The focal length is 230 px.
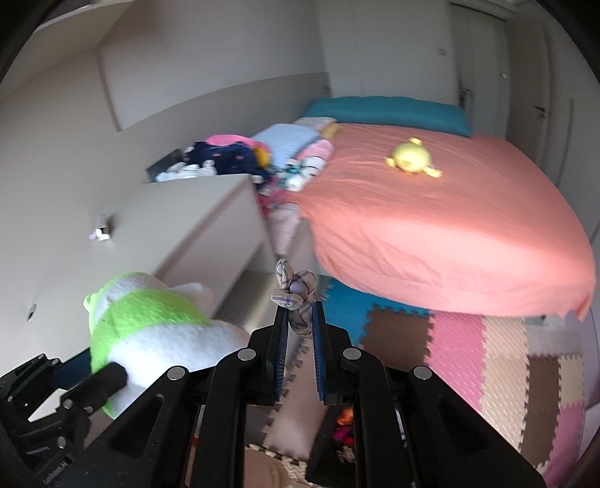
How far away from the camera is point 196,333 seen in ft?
0.368

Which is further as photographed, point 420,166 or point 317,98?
point 317,98

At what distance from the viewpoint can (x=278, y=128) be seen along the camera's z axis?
1.077 metres

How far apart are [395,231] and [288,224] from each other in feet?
1.212

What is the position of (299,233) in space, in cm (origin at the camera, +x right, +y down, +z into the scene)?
(-0.3, -6.7, 79.9)

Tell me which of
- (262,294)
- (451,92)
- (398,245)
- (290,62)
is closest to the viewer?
(262,294)

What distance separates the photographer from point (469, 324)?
80.5 centimetres

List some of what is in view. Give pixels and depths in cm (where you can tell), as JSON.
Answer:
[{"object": "small checked fabric knot", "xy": [294, 291]}, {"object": "yellow toy", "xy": [411, 161], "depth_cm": 87.5}, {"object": "bed", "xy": [431, 225], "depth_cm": 68.8}]

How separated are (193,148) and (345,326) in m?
0.965

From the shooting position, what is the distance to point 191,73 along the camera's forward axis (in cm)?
68.3

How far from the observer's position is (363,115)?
1528mm

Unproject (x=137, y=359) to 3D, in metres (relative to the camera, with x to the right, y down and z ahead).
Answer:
(-0.085, 0.055, 0.088)

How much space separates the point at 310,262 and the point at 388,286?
0.334 metres

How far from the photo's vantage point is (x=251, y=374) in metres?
0.072

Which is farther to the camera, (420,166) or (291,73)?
(291,73)

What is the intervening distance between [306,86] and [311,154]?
125.2 cm

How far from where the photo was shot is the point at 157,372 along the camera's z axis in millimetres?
88

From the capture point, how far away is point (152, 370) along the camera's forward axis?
88 millimetres
